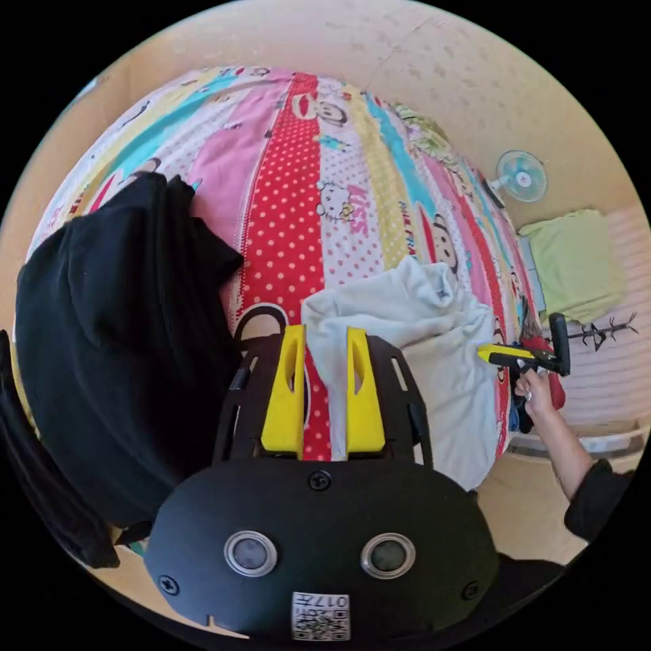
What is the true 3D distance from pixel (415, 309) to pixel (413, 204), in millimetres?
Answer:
Approximately 270 mm.
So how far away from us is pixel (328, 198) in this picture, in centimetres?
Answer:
Approximately 26.5 cm.
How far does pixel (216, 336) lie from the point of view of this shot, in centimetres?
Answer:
Approximately 16.5 cm.
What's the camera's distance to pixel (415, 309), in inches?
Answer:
Approximately 11.3 in.
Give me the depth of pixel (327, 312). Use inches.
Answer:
Approximately 9.7 in.
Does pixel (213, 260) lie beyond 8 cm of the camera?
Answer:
Yes.
